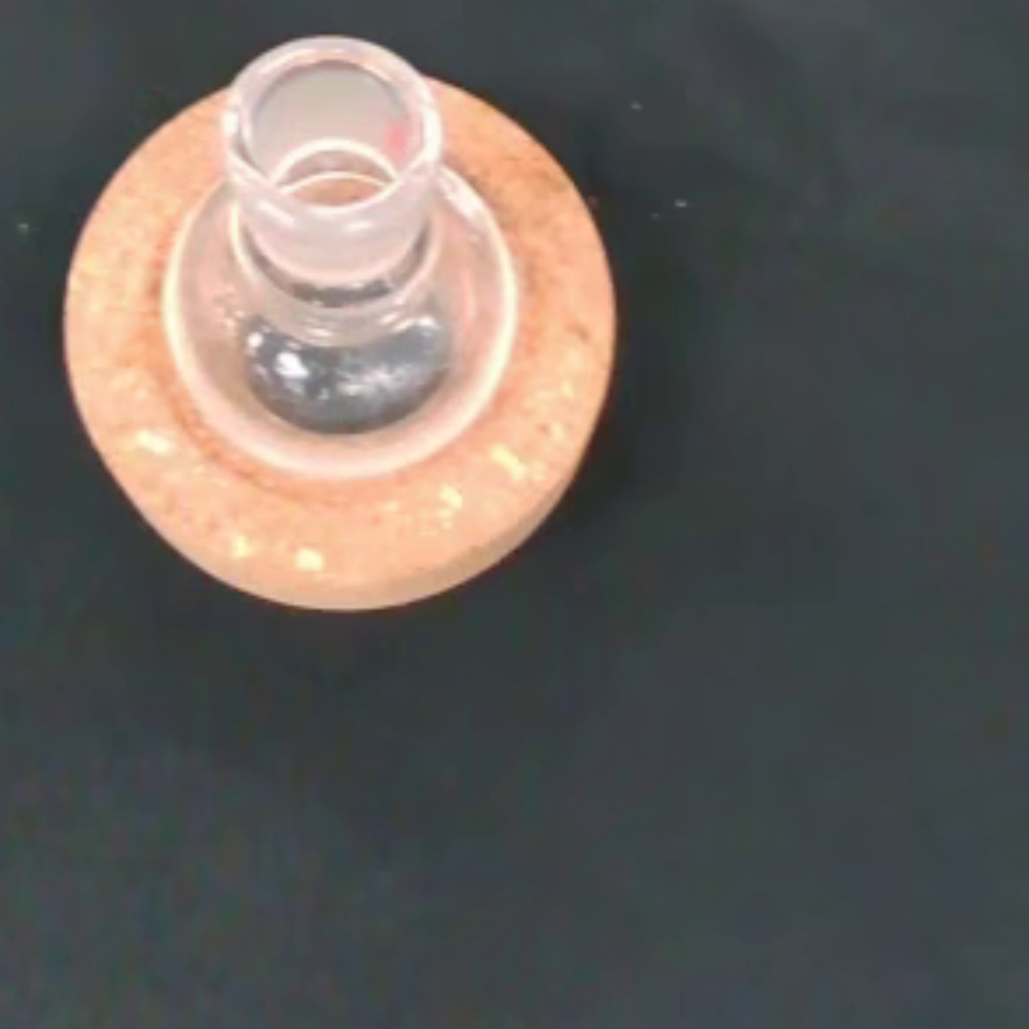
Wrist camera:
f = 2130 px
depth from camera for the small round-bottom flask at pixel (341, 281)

27.1 centimetres

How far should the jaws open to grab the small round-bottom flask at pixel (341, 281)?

4.8 centimetres

